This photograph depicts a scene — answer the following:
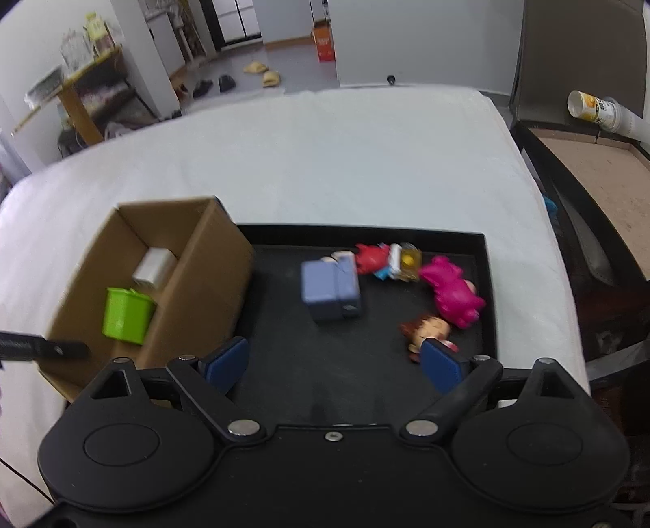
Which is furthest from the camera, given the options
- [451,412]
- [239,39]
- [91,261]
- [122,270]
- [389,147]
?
[239,39]

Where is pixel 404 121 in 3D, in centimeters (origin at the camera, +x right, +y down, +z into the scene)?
(11.4, -24.1, 44.6)

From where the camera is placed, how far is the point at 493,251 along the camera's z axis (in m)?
0.290

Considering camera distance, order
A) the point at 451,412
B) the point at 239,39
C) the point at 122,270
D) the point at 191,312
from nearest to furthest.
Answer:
the point at 451,412
the point at 191,312
the point at 122,270
the point at 239,39

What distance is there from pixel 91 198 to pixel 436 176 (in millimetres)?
692

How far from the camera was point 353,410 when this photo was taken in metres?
0.231

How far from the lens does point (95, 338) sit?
0.799 feet

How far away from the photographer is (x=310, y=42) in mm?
2119

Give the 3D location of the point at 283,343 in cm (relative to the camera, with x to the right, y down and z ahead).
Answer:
(-4.7, 6.9, 27.1)

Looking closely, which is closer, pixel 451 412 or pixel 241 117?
pixel 451 412

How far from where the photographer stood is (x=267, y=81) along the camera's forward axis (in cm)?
164.4

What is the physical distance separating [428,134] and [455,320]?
1.013 ft

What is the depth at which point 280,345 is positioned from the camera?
26.9 cm

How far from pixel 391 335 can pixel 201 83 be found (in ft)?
7.830

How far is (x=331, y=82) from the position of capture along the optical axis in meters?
1.593

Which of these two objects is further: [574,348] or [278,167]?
[278,167]

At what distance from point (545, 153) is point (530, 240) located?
0.202 metres

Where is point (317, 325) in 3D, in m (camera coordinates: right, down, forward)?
(-0.016, 0.053, 0.276)

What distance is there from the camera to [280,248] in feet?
1.083

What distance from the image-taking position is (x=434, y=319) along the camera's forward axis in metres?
0.235

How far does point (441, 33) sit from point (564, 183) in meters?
1.253

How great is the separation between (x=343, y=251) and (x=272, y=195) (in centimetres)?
14.6

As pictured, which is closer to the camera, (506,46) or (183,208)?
(183,208)
